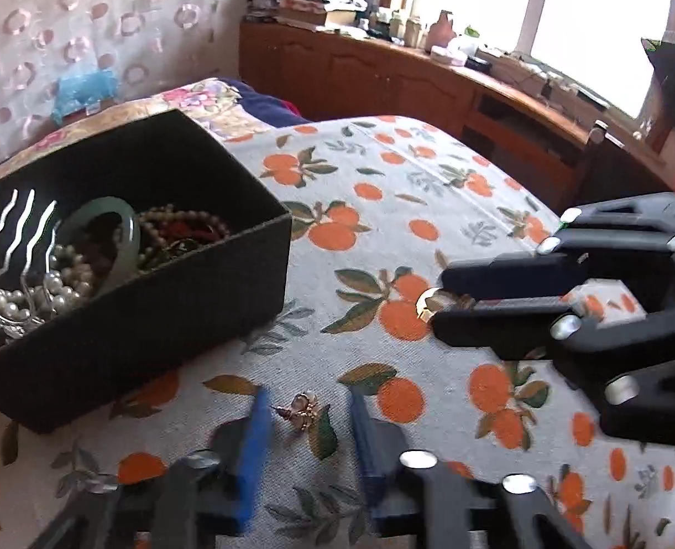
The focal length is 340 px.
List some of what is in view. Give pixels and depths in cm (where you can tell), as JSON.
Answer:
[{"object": "green bangle", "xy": [117, 233]}, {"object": "black jewelry box", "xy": [134, 315], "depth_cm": 9.0}, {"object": "cloth", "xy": [421, 200], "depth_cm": 24.3}, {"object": "wooden cabinet", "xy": [366, 78], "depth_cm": 131.0}, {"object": "silver hair comb", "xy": [12, 243]}, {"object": "small earring", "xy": [303, 411], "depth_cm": 11.7}]

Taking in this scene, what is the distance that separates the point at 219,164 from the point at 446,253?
0.14m

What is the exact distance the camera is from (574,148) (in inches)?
34.29

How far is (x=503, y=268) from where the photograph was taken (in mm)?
121

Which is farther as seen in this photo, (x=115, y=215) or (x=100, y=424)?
(x=115, y=215)

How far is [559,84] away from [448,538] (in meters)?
1.58

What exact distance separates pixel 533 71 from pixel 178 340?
1591 millimetres

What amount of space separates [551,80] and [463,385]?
150.8 centimetres

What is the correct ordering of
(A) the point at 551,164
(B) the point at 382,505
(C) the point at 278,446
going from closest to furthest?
(B) the point at 382,505 < (C) the point at 278,446 < (A) the point at 551,164

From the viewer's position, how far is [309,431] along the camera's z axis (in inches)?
4.74

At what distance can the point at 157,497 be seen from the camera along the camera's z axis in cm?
5.9

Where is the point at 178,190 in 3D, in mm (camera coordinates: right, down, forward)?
(-91, -52, 180)

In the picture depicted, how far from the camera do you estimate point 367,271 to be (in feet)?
0.60

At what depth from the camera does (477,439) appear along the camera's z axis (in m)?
0.13

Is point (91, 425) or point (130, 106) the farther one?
point (130, 106)

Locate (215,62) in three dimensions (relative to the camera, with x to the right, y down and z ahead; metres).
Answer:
(-0.698, -1.308, 1.681)

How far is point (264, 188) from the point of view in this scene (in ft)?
0.39

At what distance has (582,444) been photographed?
133mm
